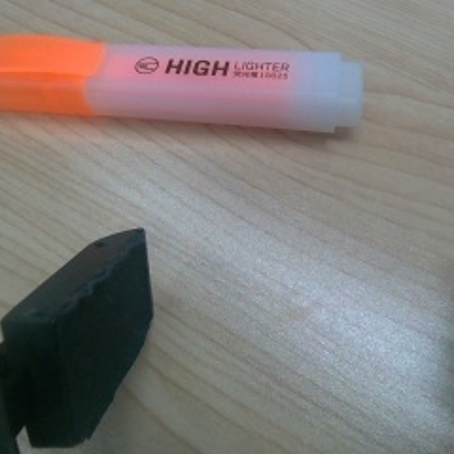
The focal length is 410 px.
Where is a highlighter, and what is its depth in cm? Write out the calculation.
Location: (31, 72)
Edge pixels: (159, 119), (164, 47)
Size in the image = √((164 - 159)² + (119 - 47)²) = 72 px
True size ≈ 2.2 cm
Distance from the camera = focal length · true size / size in the image = 410 · 2.2 / 72 = 12.5 cm
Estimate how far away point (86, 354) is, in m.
0.06
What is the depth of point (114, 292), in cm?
7.3
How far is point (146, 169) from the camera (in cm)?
12.2
